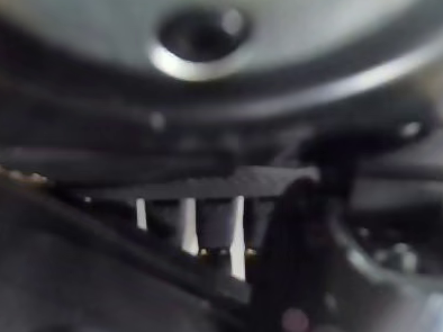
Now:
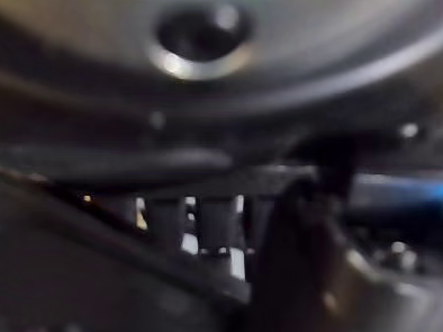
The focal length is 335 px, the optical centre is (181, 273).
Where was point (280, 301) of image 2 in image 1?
on the gripper
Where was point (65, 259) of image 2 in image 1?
moved
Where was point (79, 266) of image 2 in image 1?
moved
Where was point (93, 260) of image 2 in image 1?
moved
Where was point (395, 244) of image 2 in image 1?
on the gripper
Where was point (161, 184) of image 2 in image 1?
on the gripper
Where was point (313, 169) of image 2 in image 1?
on the gripper
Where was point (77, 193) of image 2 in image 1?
on the gripper
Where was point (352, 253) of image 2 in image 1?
on the gripper
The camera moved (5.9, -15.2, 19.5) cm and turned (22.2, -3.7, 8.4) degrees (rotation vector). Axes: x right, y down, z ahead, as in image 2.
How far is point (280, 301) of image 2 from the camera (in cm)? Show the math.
Match in image 1: it moves with the camera, so can't triangulate
Depth ~ 5.9 cm
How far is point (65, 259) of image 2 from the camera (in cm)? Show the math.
Match in image 1: it moved, so can't triangulate
Depth ~ 8.4 cm
